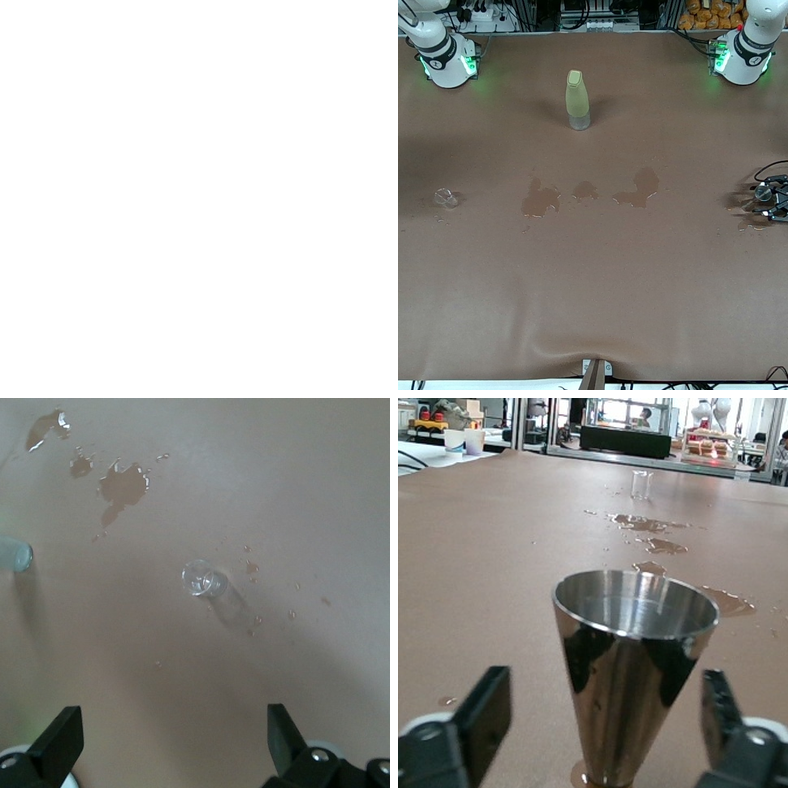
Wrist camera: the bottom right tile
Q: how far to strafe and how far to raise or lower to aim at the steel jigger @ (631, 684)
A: right by 1.0 cm, up by 1.9 cm
